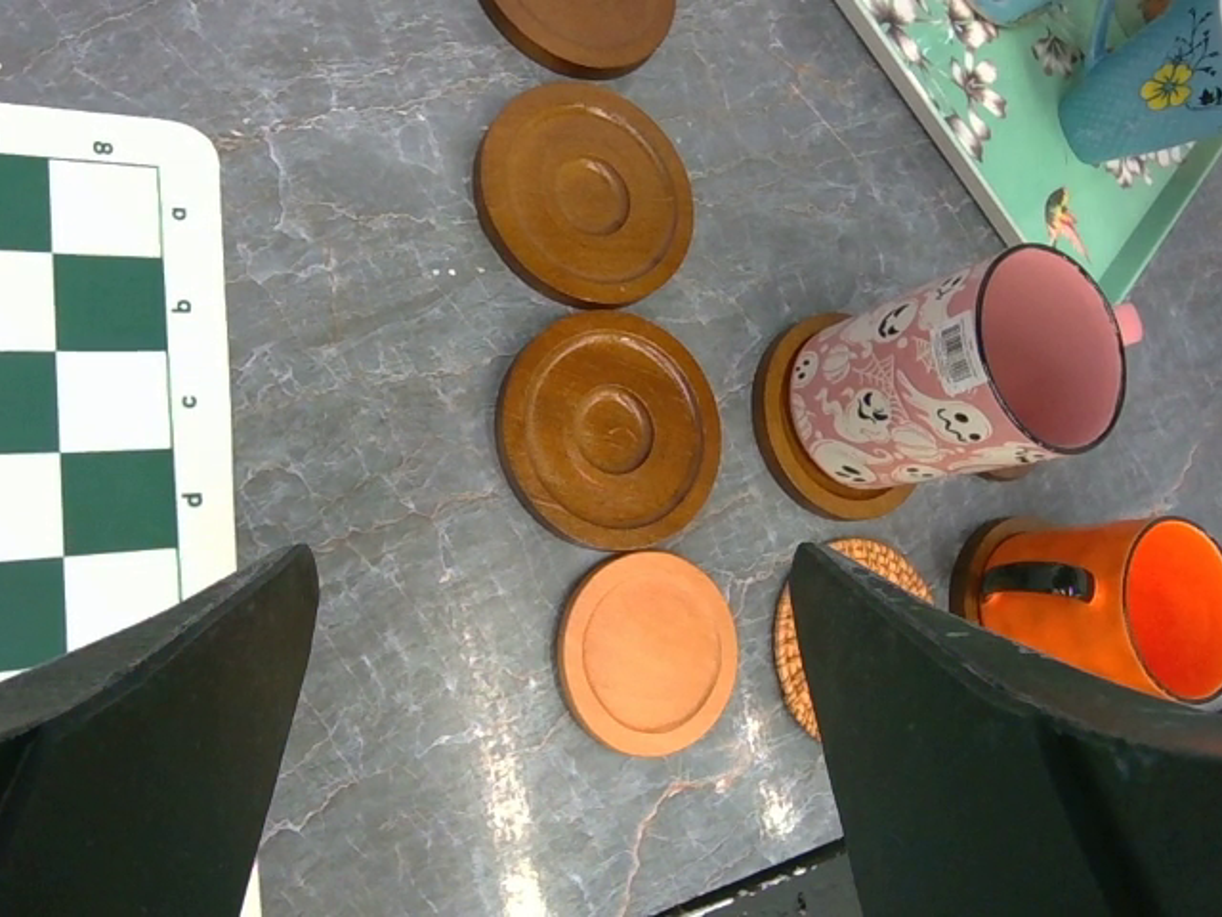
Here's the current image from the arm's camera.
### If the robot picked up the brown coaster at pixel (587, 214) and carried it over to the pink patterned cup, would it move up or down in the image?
down

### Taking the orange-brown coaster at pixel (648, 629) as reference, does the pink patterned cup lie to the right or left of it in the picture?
right

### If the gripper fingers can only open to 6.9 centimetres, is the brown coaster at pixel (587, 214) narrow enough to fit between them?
no

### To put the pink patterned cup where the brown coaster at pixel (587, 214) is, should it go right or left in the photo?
left

